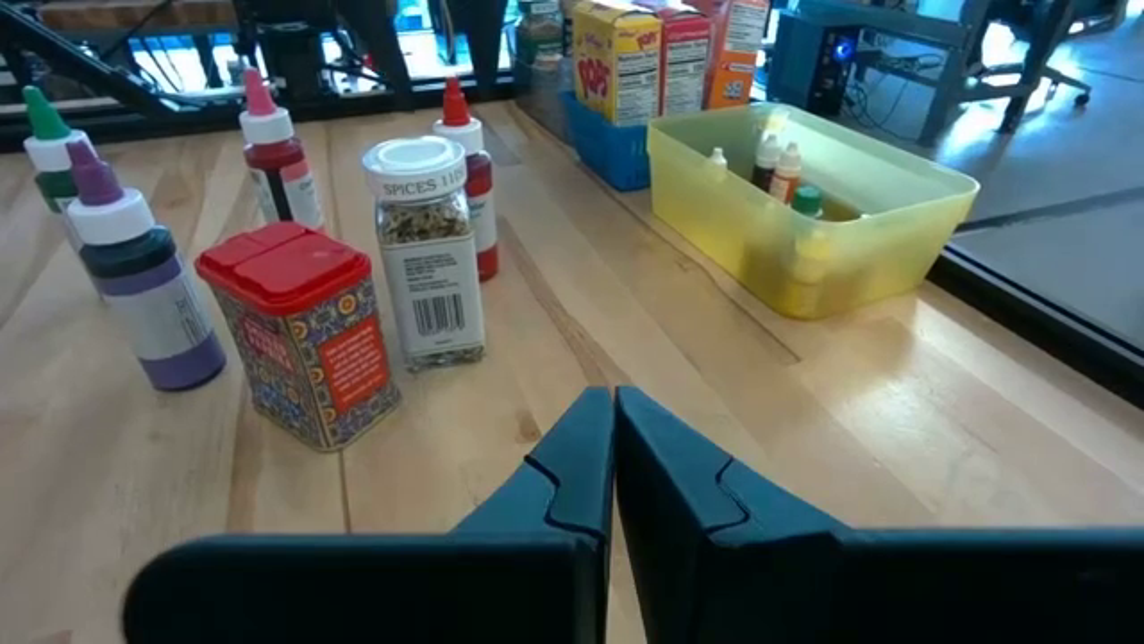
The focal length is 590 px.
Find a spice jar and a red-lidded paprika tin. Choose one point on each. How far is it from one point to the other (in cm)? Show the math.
Spice jar: pixel (415, 167), depth: about 24.2 cm
Red-lidded paprika tin: pixel (288, 276), depth: about 22.2 cm
Difference in the image plane: about 6.4 cm
Depth difference = 24.2 - 22.2 = 2.0 cm
Straight-line distance = sqrt(difference in the image plane^2 + depth difference^2) = sqrt(6.4^2 + 2.0^2) = 6.7 cm
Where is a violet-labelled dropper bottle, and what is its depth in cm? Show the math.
Pixel: (129, 253)
Edge pixels: (68, 145), (202, 382)
Apparent span = sqrt((202 - 68)^2 + (382 - 145)^2) = 272 px
Physical span: about 11.7 cm
Depth = focal length * physical span / apparent span = 590 * 11.7 / 272 = 25.4 cm
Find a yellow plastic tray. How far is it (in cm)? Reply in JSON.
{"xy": [819, 267], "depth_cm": 31.3}
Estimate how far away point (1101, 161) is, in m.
2.626
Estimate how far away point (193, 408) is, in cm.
27.9
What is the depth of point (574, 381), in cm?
29.4
